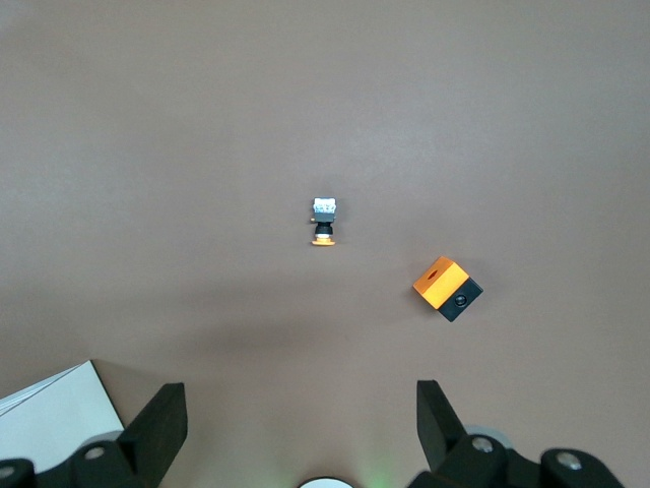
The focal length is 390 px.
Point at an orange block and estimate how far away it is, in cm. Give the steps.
Pixel: (443, 279)
Edge pixels: (424, 297), (457, 264)
Size in pixels = √((457 − 424)² + (297 − 264)²) = 47 px
Real size ≈ 7.0 cm
Depth = focal length × real size / size in pixels = 390 × 7.0 / 47 = 58.1 cm
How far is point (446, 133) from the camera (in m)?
0.637
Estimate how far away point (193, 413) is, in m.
0.703
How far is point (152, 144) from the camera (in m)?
0.649
